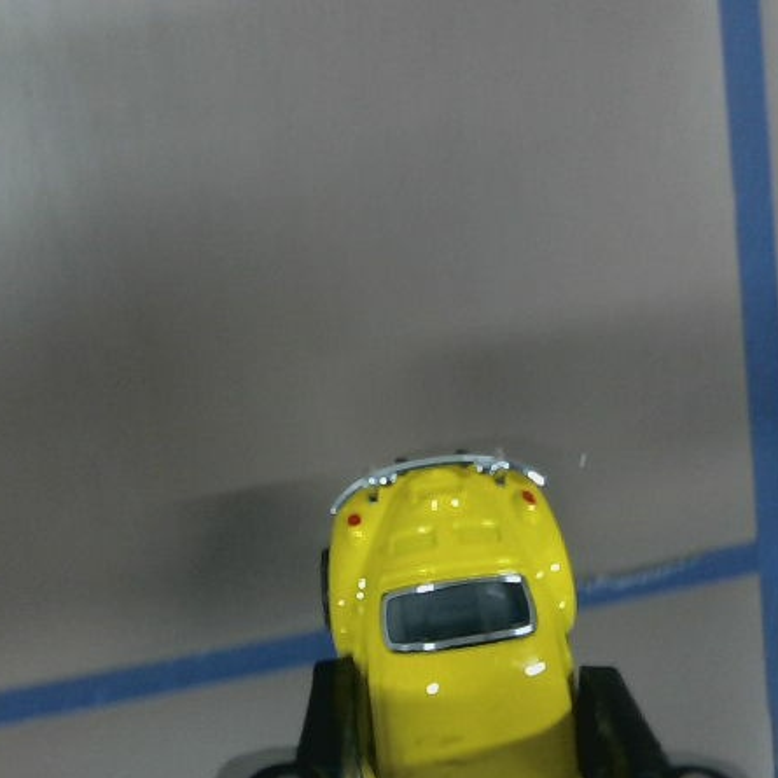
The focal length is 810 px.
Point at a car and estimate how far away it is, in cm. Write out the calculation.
Pixel: (450, 590)
Opposite edges: (353, 660), (567, 643)
Apparent size = √((567 - 353)² + (660 - 643)²) = 215 px
Real size ≈ 3.7 cm
Depth = focal length × real size / apparent size = 810 × 3.7 / 215 = 13.9 cm
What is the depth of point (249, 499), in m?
0.201
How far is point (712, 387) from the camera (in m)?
0.206
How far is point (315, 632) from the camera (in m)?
0.212
